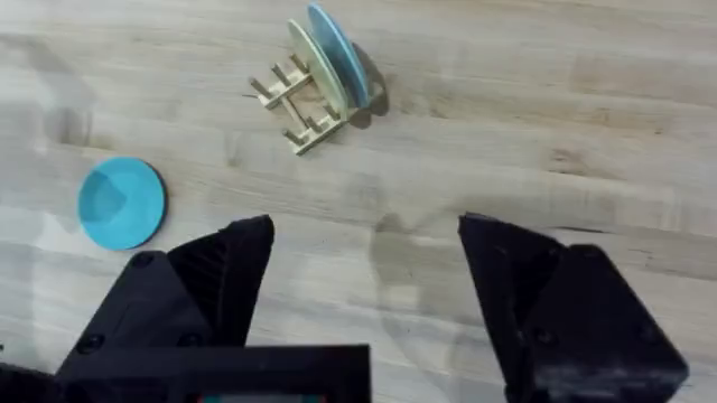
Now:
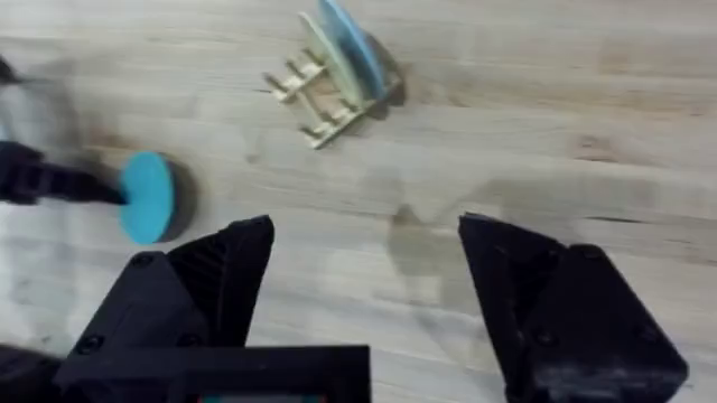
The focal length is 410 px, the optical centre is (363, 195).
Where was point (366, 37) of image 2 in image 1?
[353, 47]
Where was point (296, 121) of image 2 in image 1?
[280, 126]
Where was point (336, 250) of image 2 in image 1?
[315, 255]
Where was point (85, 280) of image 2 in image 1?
[51, 283]
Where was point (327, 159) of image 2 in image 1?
[309, 165]
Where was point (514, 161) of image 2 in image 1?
[491, 172]
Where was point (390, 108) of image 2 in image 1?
[372, 117]
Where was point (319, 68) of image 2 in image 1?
[305, 75]
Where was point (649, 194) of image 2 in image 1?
[616, 206]
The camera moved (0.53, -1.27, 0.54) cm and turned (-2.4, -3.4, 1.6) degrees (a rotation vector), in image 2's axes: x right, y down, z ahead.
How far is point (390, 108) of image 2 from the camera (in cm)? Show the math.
Match in image 1: (372, 117)
Lens distortion: small
Without the rotation = (372, 117) rotated by (2.4, 3.4, -1.6) degrees = (394, 98)
Parallax in y = 98 - 108 = -10 px
Pixels from centre = 98 - 195 = -97 px
Depth = (focal length × move down - pixels from centre × move ahead) / parallax = (410 × (-1.27) - (-97) × 0.54) / (-10) = (-520.7 - (-52.38)) / (-10) = -468.32 / (-10) = 46.8 cm
